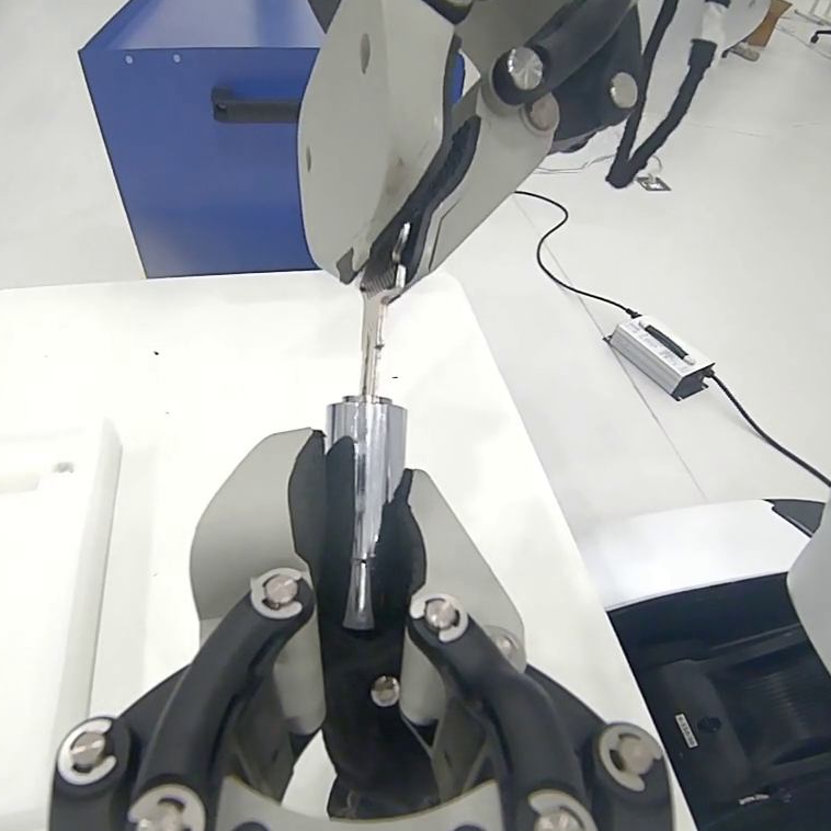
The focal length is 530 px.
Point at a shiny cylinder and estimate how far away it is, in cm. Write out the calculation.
Location: (366, 421)
Edge pixels: (366, 397), (366, 628)
Size in the image = 628 - 397 = 231 px
Physical size ≈ 5.2 cm
Distance = focal length × physical size / size in the image = 530 × 5.2 / 231 = 11.9 cm
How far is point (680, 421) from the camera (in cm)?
134.6
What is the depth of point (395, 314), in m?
0.606
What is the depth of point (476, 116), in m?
0.103
